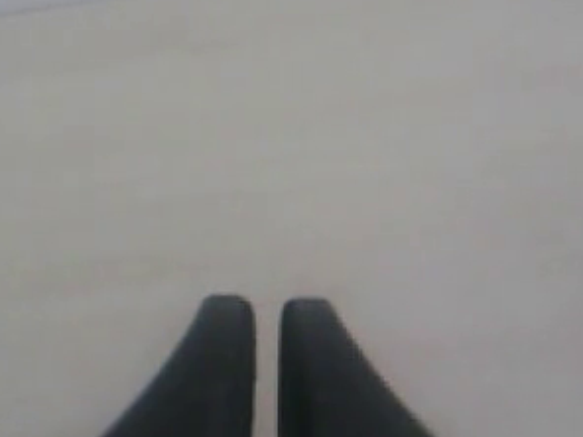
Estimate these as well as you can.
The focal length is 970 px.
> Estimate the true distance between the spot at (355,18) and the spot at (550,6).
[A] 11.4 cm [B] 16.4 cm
A
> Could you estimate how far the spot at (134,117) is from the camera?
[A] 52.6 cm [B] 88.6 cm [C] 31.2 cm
A
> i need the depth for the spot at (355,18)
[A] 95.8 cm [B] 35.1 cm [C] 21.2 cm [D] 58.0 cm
D
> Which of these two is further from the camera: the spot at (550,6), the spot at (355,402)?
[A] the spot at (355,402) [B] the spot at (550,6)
B
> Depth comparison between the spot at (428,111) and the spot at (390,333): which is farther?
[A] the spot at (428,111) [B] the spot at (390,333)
A
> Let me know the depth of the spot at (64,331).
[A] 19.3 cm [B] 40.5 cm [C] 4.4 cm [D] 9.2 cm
B
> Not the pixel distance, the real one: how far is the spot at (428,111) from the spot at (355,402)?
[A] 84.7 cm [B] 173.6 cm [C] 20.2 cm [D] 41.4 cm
D
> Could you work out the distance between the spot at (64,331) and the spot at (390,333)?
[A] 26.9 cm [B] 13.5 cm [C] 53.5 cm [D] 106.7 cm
B
